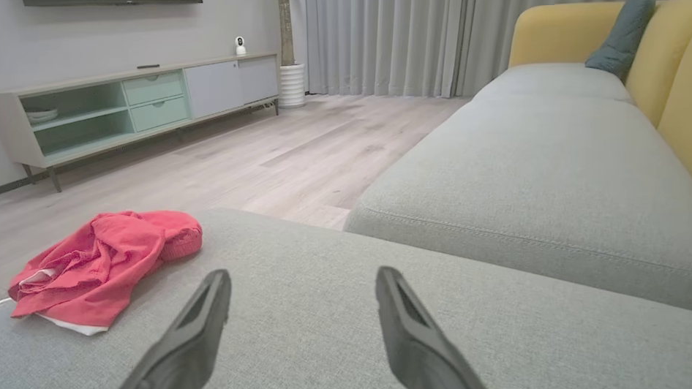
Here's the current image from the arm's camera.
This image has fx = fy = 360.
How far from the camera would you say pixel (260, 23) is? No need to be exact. 3.4 metres
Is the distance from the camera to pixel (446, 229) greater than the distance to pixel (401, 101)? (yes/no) no
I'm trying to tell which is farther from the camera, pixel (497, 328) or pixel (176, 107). pixel (176, 107)
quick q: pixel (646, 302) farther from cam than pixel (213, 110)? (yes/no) no
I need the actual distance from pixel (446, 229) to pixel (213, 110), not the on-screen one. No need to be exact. 2.4 metres
